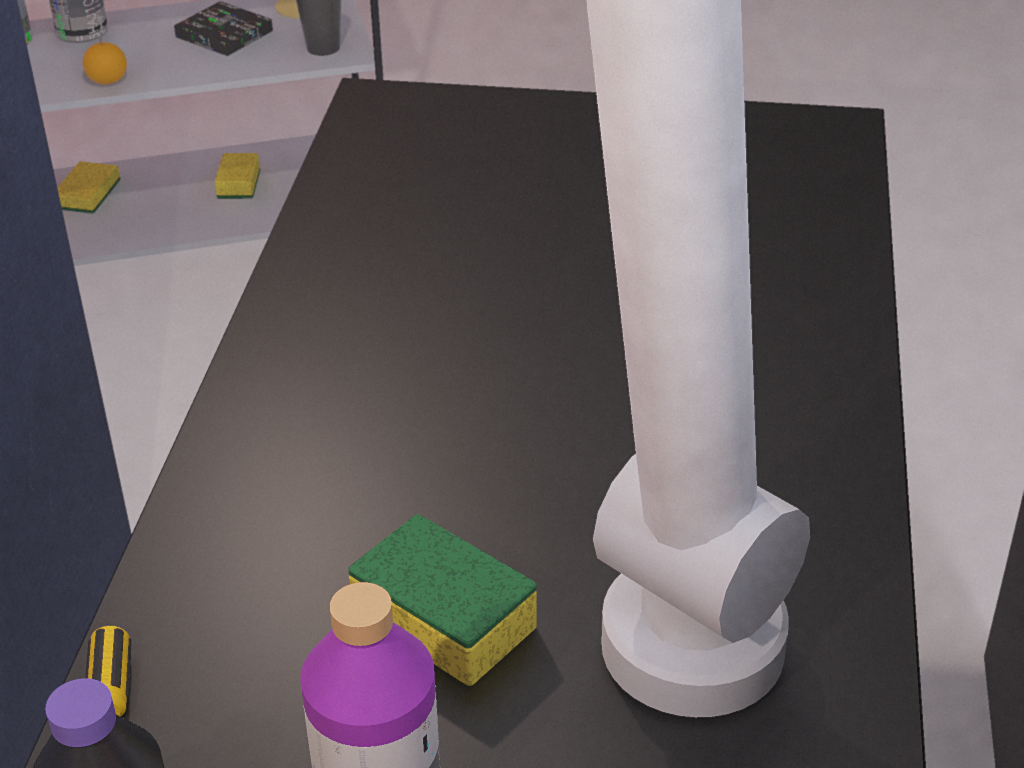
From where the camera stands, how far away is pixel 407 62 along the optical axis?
3.108 m

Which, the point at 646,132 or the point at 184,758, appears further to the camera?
the point at 184,758

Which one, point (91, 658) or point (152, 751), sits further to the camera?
point (91, 658)

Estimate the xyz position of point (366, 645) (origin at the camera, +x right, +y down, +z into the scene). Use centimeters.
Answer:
(-7.1, 12.7, 81.0)

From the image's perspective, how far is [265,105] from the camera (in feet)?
9.800

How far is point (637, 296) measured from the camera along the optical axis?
781 mm

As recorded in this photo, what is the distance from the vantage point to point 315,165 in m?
1.447

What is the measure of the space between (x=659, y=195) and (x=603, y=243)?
61.9cm

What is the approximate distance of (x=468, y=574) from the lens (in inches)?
39.38

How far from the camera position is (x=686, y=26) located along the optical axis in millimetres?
666

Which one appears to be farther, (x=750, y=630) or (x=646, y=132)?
(x=750, y=630)

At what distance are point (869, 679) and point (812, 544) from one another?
115 mm

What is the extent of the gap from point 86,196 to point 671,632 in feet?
6.386

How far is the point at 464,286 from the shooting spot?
4.270 ft

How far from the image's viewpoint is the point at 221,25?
2.565 m

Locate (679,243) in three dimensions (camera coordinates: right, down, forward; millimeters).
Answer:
(75, -63, 746)

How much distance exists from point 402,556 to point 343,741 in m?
0.202
